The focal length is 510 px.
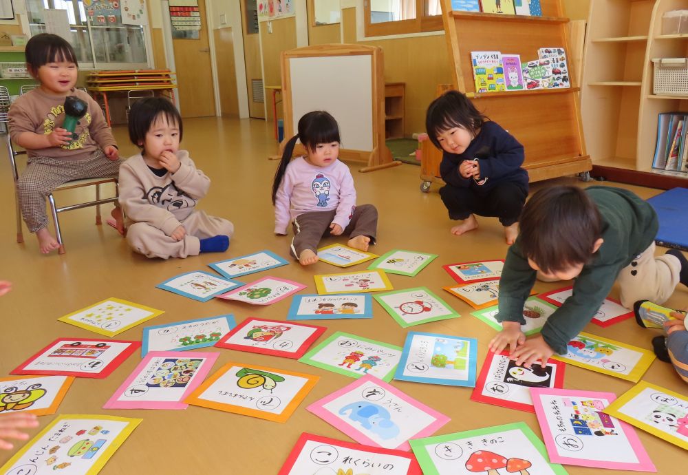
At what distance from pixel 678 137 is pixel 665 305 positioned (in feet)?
6.04

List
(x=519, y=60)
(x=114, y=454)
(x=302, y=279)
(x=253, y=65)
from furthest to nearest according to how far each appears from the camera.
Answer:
1. (x=253, y=65)
2. (x=519, y=60)
3. (x=302, y=279)
4. (x=114, y=454)

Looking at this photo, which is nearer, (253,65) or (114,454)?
(114,454)

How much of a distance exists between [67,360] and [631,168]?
303cm

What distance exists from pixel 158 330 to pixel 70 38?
687 centimetres

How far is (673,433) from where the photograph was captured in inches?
38.9

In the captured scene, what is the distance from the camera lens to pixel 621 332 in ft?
4.56

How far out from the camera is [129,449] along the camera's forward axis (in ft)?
3.29

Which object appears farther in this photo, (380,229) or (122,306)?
(380,229)

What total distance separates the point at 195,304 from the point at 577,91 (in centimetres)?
255

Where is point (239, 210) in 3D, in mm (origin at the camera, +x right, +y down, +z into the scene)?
(-556, -140, 2730)

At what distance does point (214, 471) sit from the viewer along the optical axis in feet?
3.11

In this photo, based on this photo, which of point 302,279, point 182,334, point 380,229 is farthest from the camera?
point 380,229

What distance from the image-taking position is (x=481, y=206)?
7.38ft

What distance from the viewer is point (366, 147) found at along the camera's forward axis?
12.6 feet

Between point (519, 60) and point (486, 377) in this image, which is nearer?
point (486, 377)

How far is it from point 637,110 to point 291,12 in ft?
14.1

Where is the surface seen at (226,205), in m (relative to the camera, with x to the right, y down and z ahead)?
(-0.65, -0.18, 2.85)

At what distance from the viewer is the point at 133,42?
7.43m

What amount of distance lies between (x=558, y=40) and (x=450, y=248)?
1.68 meters

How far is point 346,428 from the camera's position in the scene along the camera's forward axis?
3.38 feet

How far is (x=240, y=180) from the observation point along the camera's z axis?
3463mm

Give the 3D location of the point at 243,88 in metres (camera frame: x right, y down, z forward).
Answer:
(-1.55, -2.30, 7.94)
